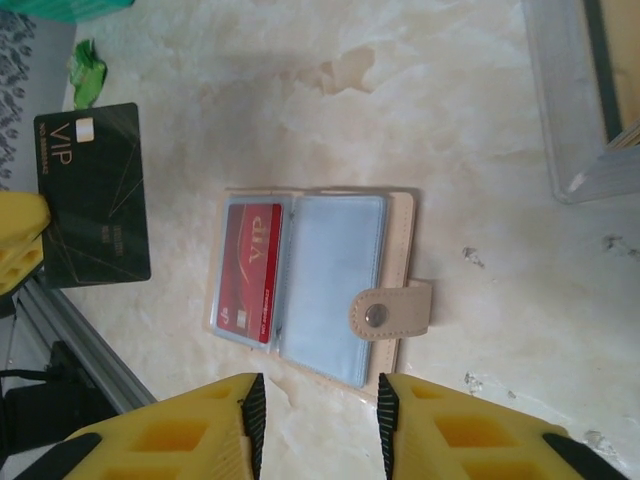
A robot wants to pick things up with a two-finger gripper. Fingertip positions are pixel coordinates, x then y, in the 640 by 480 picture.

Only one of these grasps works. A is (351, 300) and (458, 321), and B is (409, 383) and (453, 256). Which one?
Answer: A

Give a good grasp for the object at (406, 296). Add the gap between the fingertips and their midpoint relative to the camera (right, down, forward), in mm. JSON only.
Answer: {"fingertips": [[382, 368], [419, 245]], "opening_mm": 60, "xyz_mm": [37, 29, 181]}

